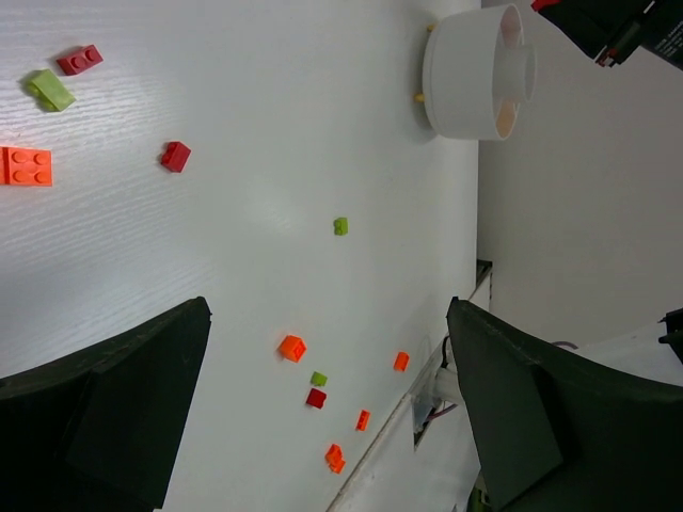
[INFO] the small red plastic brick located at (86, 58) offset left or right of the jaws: 11.5 centimetres to the left
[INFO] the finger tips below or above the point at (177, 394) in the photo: above
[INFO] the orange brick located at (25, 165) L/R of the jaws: left
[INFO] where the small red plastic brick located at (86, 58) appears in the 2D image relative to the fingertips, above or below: above
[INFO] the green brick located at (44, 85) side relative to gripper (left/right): left
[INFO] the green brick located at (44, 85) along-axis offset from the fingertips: 9.7 centimetres
